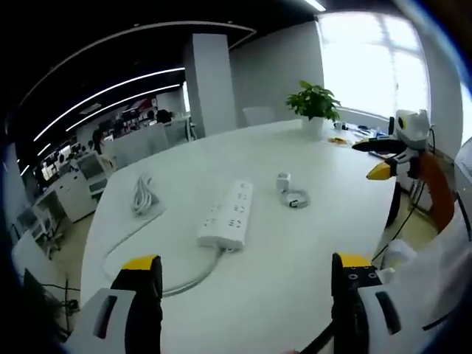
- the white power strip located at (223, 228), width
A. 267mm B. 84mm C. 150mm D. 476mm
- B.
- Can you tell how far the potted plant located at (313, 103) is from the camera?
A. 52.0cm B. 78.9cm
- B.
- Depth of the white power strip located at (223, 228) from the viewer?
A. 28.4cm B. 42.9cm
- A.
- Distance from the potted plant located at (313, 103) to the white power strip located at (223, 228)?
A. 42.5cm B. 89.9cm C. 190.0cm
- B.
